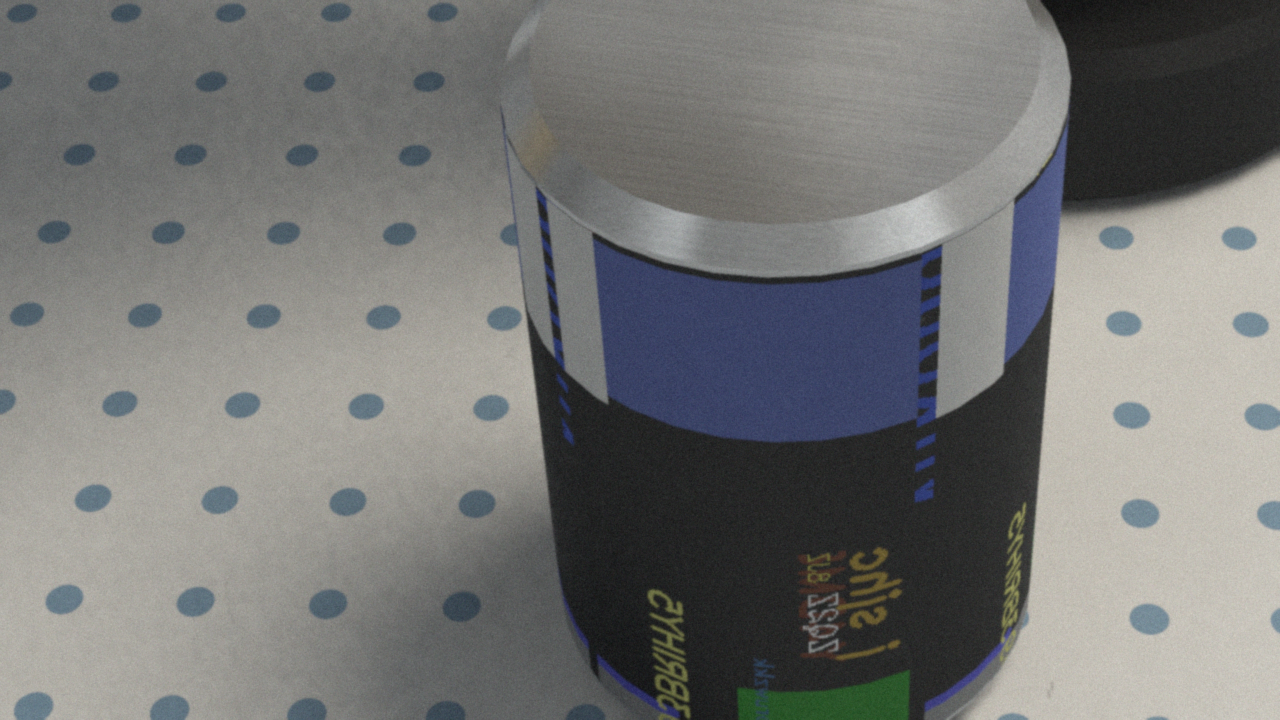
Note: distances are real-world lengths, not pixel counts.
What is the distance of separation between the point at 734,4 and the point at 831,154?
0.03 m

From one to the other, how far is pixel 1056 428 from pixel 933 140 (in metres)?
0.12

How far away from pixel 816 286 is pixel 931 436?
0.119 ft

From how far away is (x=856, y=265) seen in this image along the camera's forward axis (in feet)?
1.02

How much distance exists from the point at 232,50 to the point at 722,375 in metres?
0.22

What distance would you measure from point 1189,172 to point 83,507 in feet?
0.67

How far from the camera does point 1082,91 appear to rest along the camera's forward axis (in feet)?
1.47

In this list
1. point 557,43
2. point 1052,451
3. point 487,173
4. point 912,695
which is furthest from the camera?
point 487,173

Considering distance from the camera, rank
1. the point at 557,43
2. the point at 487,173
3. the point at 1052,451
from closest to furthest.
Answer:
the point at 557,43 < the point at 1052,451 < the point at 487,173

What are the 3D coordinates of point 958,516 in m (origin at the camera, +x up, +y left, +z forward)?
(-0.021, -0.044, 0.354)

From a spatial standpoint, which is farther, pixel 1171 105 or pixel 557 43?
pixel 1171 105

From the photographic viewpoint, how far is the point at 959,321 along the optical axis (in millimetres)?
325

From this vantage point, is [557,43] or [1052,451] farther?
[1052,451]

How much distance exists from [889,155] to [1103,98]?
142 mm

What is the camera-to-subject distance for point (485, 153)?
0.49 m

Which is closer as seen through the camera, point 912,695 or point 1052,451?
point 912,695

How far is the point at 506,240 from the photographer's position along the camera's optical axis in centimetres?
47.2

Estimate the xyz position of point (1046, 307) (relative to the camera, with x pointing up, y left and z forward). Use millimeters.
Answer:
(7, -55, 348)

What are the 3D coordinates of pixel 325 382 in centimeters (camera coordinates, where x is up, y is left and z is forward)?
(-0.4, 5.5, 45.0)

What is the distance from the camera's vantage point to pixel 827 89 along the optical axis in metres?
0.33

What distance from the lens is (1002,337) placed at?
1.100ft

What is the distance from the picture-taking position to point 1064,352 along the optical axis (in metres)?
0.45

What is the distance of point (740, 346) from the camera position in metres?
0.32
